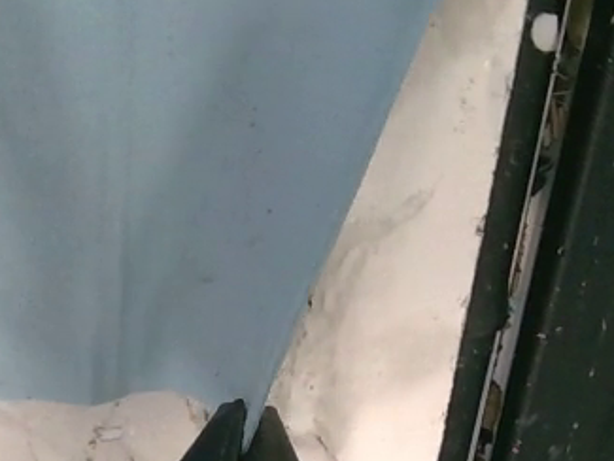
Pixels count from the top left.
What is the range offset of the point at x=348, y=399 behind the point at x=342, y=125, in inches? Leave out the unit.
1.1
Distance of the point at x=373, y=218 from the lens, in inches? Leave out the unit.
6.3
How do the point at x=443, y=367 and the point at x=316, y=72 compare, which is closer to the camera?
point at x=316, y=72
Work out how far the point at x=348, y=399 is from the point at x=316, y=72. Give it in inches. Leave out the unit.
3.1
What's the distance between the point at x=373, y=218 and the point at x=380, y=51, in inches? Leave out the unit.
1.3
